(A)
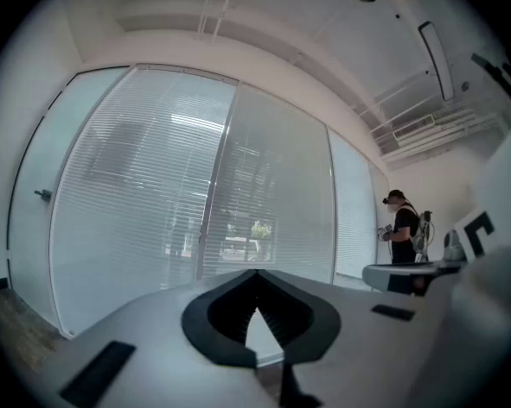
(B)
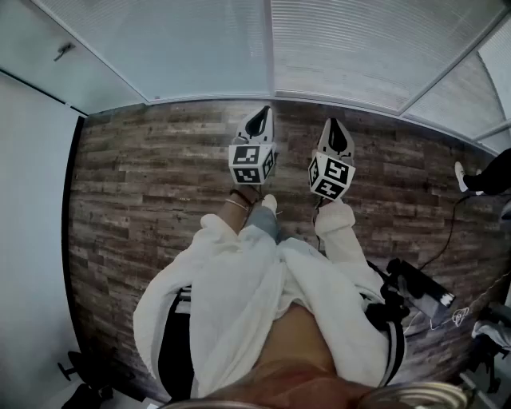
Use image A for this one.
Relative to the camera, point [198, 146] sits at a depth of 79.9 centimeters.
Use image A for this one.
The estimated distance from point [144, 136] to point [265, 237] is 110.8 centimeters.
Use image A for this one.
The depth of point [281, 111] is 116.7 centimeters.
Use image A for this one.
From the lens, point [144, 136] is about 66.2 centimeters away.
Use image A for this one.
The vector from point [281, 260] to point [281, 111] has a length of 139.8 centimeters.
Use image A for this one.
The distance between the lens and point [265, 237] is 90.1 centimeters.
